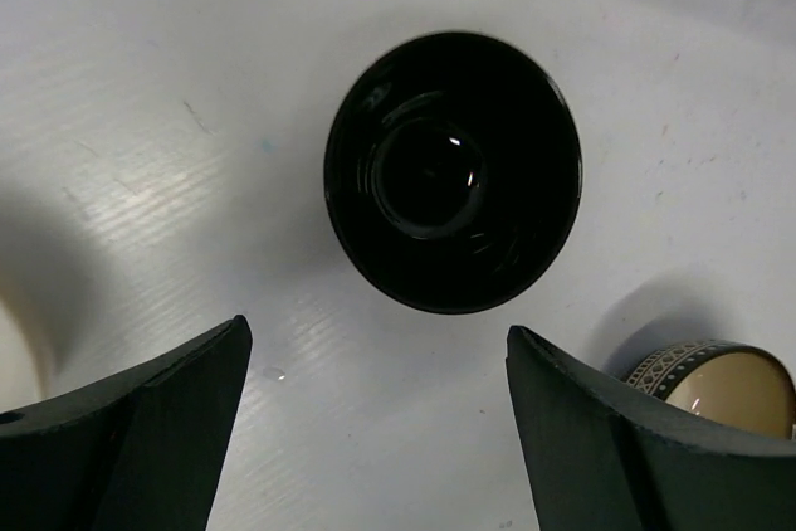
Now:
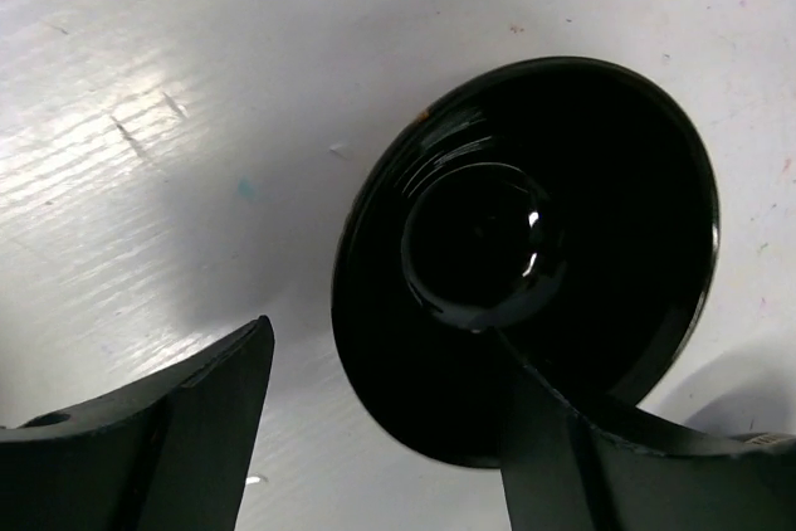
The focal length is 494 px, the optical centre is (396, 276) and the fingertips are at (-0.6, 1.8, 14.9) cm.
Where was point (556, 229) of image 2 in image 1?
[479, 163]
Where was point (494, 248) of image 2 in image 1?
[441, 182]
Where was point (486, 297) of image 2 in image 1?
[440, 218]
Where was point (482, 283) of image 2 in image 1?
[435, 208]
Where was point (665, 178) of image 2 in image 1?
[542, 113]
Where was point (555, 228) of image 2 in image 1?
[478, 162]
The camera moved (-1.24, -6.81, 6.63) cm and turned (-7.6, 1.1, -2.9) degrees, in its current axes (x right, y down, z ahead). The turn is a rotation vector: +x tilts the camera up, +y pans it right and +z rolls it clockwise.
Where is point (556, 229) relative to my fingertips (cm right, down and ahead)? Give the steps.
Same point in image 1: (479, 163)
Lens distortion: small
Corrected for the turn = (479, 163) rotated by (7.6, -1.1, 2.9) degrees = (480, 96)
Disparity in y = 96 − 229 = -133 px
Pixels from centre = 96 − 276 = -180 px
Depth = (focal length × move down − pixels from centre × move ahead) / disparity = (494 × (-6.81) − (-180) × 6.63) / (-133) = (-3364.14 − (-1193.4)) / (-133) = -2170.74 / (-133) = 16.3 cm
Right of the camera = (x − centre x) × depth / focal length = (556 − 396) × 16.3 / 494 = 5.3 cm
Down from the camera = (y − centre y) × depth / focal length = (229 − 276) × 16.3 / 494 = -1.6 cm
Offset = (right, down, depth) − fingertips = (5.3, -1.6, 16.3) − (-0.6, 1.8, 14.9) = (5.9, -3.4, 1.4) cm
If I closed now, would that point be between the fingertips? no
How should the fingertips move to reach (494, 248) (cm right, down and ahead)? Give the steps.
Same point in image 1: (441, 182)
Lens distortion: small
Corrected for the turn = (441, 182) rotated by (7.6, -1.1, 2.9) degrees = (439, 114)
Disparity in y = 114 − 248 = -134 px
Pixels from centre = 114 − 276 = -162 px
Depth = (focal length × move down − pixels from centre × move ahead) / disparity = (494 × (-6.81) − (-162) × 6.63) / (-134) = (-3364.14 − (-1074.06)) / (-134) = -2290.08 / (-134) = 17.1 cm
Right of the camera = (x − centre x) × depth / focal length = (494 − 396) × 17.1 / 494 = 3.4 cm
Down from the camera = (y − centre y) × depth / focal length = (248 − 276) × 17.1 / 494 = -1.0 cm
Offset = (right, down, depth) − fingertips = (3.4, -1.0, 17.1) − (-0.6, 1.8, 14.9) = (4.0, -2.8, 2.2) cm
If I closed now, would that point be between the fingertips? no
